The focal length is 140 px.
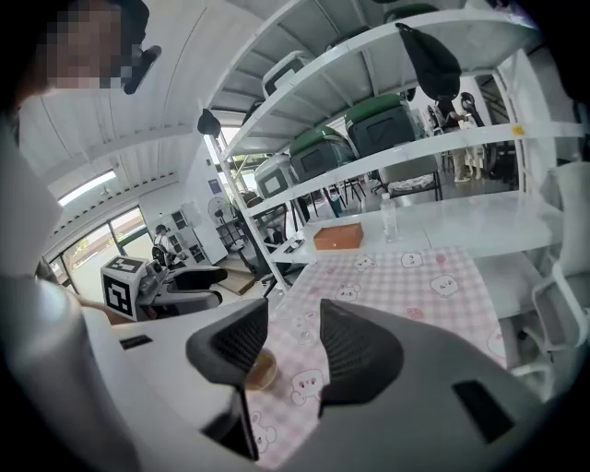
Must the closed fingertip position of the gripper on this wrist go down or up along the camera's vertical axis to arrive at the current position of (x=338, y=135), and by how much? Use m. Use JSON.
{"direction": "up", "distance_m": 0.498}

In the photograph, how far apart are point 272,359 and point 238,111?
154.8cm

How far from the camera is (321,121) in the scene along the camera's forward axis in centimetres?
89.1

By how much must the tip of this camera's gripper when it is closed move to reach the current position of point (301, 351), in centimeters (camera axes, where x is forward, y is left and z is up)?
(19.0, -2.3, -25.8)

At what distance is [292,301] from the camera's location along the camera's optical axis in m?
0.49

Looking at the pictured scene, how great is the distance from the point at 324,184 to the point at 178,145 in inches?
129.35

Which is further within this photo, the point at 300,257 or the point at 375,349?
the point at 300,257

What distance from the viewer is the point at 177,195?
2.92 meters

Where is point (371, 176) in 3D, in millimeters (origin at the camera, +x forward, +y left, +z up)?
(3007, -1857, 1365)

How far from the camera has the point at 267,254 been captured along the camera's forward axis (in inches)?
40.17

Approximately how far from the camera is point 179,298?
0.14 meters

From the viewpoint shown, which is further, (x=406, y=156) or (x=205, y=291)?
(x=406, y=156)

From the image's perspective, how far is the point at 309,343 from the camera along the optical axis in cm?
31.4

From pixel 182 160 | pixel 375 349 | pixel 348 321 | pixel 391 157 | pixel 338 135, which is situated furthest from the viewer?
pixel 182 160

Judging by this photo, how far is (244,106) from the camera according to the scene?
0.89 metres

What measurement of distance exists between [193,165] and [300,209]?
13.294 feet

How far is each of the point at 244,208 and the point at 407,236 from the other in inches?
37.71

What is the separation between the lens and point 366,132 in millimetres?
474

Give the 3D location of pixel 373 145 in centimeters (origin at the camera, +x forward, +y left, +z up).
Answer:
(48.3, -32.8, 36.8)

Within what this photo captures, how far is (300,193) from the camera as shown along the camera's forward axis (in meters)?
0.61

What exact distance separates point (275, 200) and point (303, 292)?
0.48m

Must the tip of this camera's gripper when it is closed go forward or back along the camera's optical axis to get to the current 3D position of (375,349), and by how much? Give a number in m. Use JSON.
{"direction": "back", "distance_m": 0.059}

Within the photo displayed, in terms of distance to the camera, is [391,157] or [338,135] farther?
[338,135]

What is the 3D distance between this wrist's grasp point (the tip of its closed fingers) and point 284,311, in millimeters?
427

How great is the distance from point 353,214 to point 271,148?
2.00m

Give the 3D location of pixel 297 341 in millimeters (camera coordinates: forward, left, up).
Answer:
(331, -5, -305)

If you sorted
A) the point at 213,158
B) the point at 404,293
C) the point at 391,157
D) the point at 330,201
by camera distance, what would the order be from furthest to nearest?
the point at 213,158
the point at 330,201
the point at 391,157
the point at 404,293
